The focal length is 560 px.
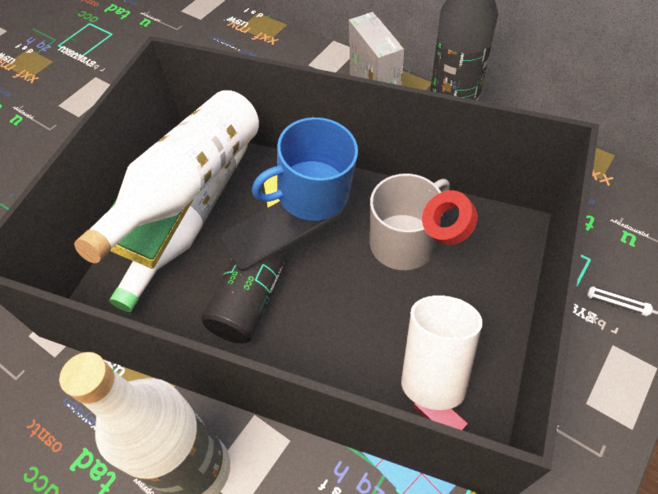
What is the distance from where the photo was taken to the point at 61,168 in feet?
2.20

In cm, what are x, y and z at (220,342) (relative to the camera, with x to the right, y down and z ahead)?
(-13.7, 12.1, 70.0)

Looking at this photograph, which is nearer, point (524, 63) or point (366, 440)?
point (366, 440)

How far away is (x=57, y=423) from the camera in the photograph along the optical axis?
0.66 meters

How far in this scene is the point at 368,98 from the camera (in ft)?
2.37

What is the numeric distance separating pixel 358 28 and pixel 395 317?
15.67 inches

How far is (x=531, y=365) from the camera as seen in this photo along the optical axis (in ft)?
2.00

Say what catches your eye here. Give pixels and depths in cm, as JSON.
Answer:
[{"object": "phone", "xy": [267, 235], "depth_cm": 69.2}, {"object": "bottle", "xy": [148, 429], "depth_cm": 43.1}, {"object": "mug", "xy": [437, 356], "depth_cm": 57.0}]

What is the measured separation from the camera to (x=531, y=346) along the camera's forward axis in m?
0.64

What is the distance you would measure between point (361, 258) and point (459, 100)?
0.785 feet

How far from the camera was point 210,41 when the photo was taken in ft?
3.40

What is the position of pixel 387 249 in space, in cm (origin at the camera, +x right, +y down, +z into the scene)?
(7.6, 0.4, 71.4)

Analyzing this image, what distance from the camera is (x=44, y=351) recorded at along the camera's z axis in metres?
0.71

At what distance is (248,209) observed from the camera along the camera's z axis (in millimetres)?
813

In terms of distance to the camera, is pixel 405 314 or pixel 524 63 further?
pixel 524 63

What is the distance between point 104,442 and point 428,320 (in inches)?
14.02

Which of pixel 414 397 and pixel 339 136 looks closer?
pixel 414 397

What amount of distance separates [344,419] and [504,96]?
29.37 inches
